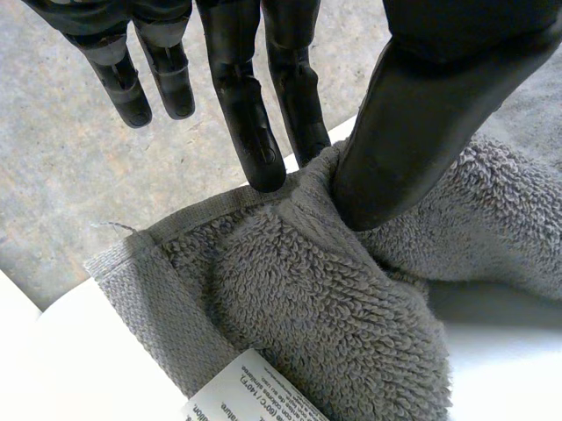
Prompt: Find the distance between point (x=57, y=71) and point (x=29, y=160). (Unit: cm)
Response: 15.4 cm

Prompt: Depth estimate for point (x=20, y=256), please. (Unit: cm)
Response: 59.8 cm

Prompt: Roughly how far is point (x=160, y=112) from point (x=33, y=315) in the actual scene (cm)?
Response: 41.3 cm

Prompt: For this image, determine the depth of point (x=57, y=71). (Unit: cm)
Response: 55.9 cm

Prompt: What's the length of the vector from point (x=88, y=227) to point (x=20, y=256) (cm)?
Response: 11.9 cm

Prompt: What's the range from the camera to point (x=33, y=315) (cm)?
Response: 58.1 cm

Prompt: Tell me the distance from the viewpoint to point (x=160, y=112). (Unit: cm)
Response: 62.6 cm

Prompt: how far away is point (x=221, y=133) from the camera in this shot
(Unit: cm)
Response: 67.3 cm

